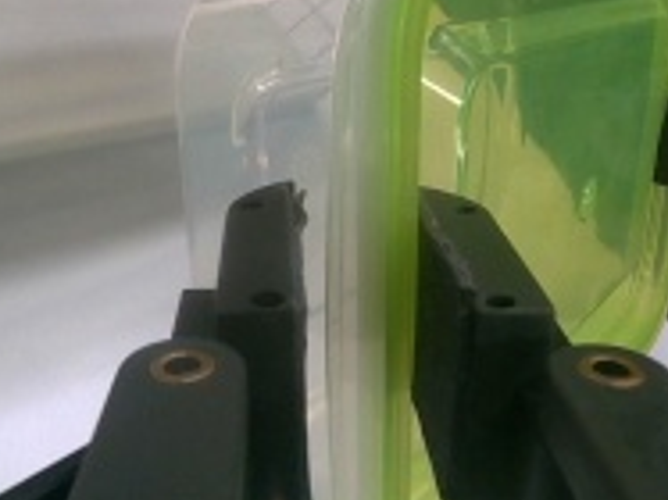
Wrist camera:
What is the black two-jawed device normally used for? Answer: Gripping and holding objects
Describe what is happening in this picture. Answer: The black jaws of a gripper are closed around the rims of two see-through plastic pieces, one clear and one green. The pieces stand upright side by side, with the clear one on the left and the green one on the right. The background is a blurry pale grey and white surface.
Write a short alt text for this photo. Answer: A black gripper holds clear and green translucent plastic containers by their rims.
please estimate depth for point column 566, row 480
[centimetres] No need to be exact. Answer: Point column 566, row 480 sits about 7 cm away.
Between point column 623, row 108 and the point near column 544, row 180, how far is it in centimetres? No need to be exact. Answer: Close to 3 cm.
